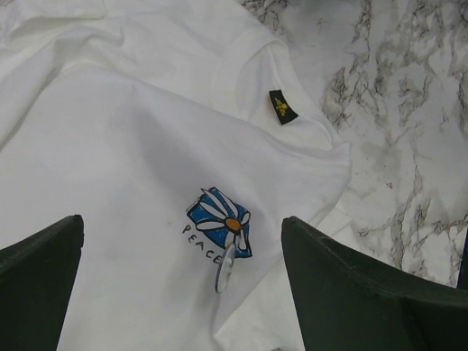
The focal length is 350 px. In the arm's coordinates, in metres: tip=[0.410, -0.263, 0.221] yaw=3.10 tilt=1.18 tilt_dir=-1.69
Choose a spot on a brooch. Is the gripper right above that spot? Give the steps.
Brooch: pixel (224, 270)
Going straight down, the gripper lands at: (154, 261)
Gap right in the image ≈ 0.055 m
Gap up in the image ≈ -0.011 m
Image right, in the arm's axes = (cos(yaw), sin(yaw)) = (cos(3.10), sin(3.10)) = (-0.999, 0.042)
Image up, in the arm's axes = (-sin(yaw), cos(yaw)) = (-0.042, -0.999)
Move = gap right * image right + gap up * image up = 0.055 * (-0.999, 0.042) + (-0.011) * (-0.042, -0.999) = (-0.054, 0.013) m
Goal = tip + move = (0.410, -0.263) + (-0.054, 0.013) = (0.356, -0.250) m
Length of the move = sqrt((-0.054)^2 + 0.013^2) = 0.056 m
Lined up (within 0.02 m)? 0.056 >= 0.02, so no
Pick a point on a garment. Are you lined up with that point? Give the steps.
Garment: pixel (87, 140)
Going straight down, the gripper lands at: (154, 261)
Gap right in the image ≈ -0.070 m
Gap up in the image ≈ 0.115 m
Image right, in the arm's axes = (cos(yaw), sin(yaw)) = (cos(3.10), sin(3.10)) = (-0.999, 0.042)
Image up, in the arm's axes = (-sin(yaw), cos(yaw)) = (-0.042, -0.999)
Move = gap right * image right + gap up * image up = -0.070 * (-0.999, 0.042) + 0.115 * (-0.042, -0.999) = (0.065, -0.118) m
Goal = tip + move = (0.410, -0.263) + (0.065, -0.118) = (0.475, -0.381) m
Length of the move = sqrt(0.065^2 + (-0.118)^2) = 0.135 m
Lined up (within 0.02 m)? 0.135 >= 0.02, so no
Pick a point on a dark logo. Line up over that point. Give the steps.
Dark logo: pixel (279, 106)
Going straight down, the gripper lands at: (154, 261)
Gap right in the image ≈ 0.132 m
Gap up in the image ≈ 0.166 m
Image right, in the arm's axes = (cos(yaw), sin(yaw)) = (cos(3.10), sin(3.10)) = (-0.999, 0.042)
Image up, in the arm's axes = (-sin(yaw), cos(yaw)) = (-0.042, -0.999)
Move = gap right * image right + gap up * image up = 0.132 * (-0.999, 0.042) + 0.166 * (-0.042, -0.999) = (-0.139, -0.160) m
Goal = tip + move = (0.410, -0.263) + (-0.139, -0.160) = (0.271, -0.423) m
Length of the move = sqrt((-0.139)^2 + (-0.160)^2) = 0.212 m
Already lined up (within 0.02 m)? 0.212 >= 0.02, so no
